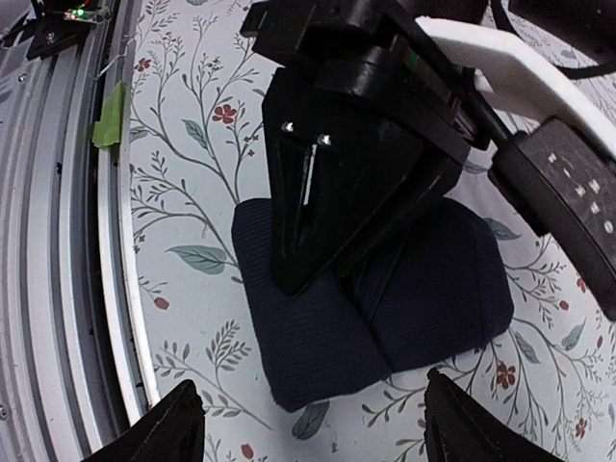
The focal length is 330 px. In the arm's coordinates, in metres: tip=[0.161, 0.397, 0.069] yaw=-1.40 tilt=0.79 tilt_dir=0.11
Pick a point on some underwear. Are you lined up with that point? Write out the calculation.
Underwear: at (318, 337)
Spot straight below the gripper: (311, 389)
Offset right in the picture ≈ 0.003 m
Offset up in the picture ≈ 0.020 m
Picture right, in the arm's axes = (cos(yaw), sin(yaw)) = (cos(-1.40), sin(-1.40)) = (0.170, -0.985)
Picture up, in the arm's axes = (-sin(yaw), cos(yaw)) = (0.985, 0.170)
Move = offset right × picture right + offset up × picture up = 0.003 × (0.170, -0.985) + 0.020 × (0.985, 0.170) = (0.020, 0.000) m
New position = tip + move = (0.161, 0.397) + (0.020, 0.000) = (0.181, 0.397) m
Distance to move = √(0.020² + 0.000²) = 0.02000 m
Lined up (within 0.02 m)? 0.02000 ≥ 0.02, so no
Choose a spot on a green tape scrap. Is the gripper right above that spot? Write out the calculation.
Green tape scrap: at (111, 115)
Spot straight below the gripper: (311, 389)
Offset right in the picture ≈ -0.144 m
Offset up in the picture ≈ 0.172 m
Picture right, in the arm's axes = (cos(yaw), sin(yaw)) = (cos(-1.40), sin(-1.40)) = (0.170, -0.985)
Picture up, in the arm's axes = (-sin(yaw), cos(yaw)) = (0.985, 0.170)
Move = offset right × picture right + offset up × picture up = -0.144 × (0.170, -0.985) + 0.172 × (0.985, 0.170) = (0.145, 0.171) m
New position = tip + move = (0.161, 0.397) + (0.145, 0.171) = (0.306, 0.568) m
Distance to move = √(0.145² + 0.171²) = 0.224 m
Lined up (within 0.02 m)? 0.224 ≥ 0.02, so no
